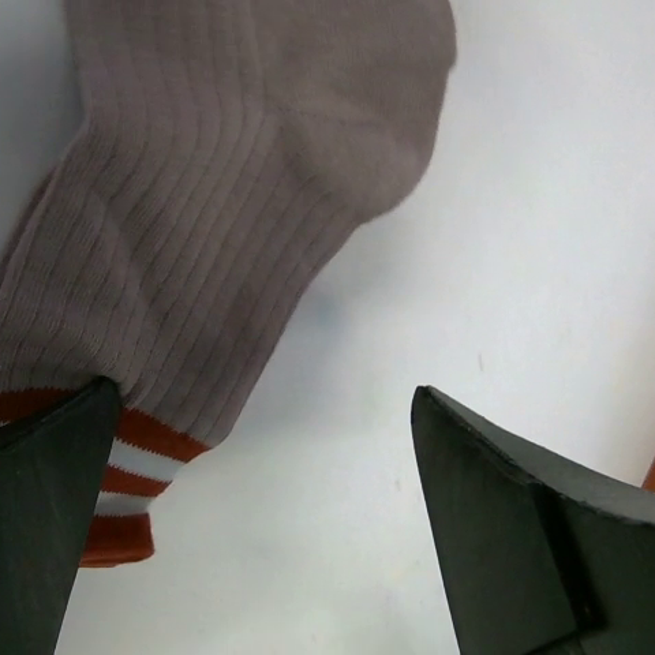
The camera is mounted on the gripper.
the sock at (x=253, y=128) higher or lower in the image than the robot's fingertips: higher
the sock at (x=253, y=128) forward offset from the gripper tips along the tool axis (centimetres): 4.0
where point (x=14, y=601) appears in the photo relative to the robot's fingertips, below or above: below
